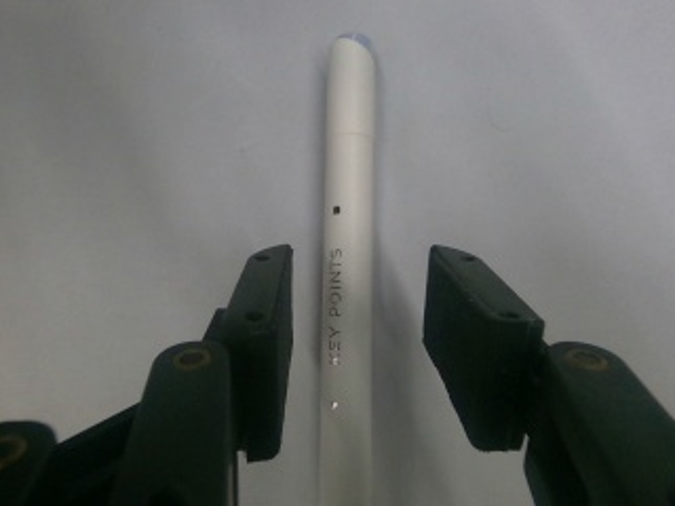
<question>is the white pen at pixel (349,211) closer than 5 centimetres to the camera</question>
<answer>No</answer>
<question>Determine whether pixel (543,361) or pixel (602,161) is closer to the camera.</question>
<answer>pixel (543,361)</answer>
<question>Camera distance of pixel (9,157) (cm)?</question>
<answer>13</answer>
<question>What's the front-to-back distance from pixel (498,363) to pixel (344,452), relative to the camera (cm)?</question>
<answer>5</answer>
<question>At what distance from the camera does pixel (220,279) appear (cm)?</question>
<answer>13</answer>
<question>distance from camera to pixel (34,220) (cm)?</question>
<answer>13</answer>
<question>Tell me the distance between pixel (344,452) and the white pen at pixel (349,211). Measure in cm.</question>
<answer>6</answer>
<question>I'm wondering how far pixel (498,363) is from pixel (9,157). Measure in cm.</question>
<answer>15</answer>
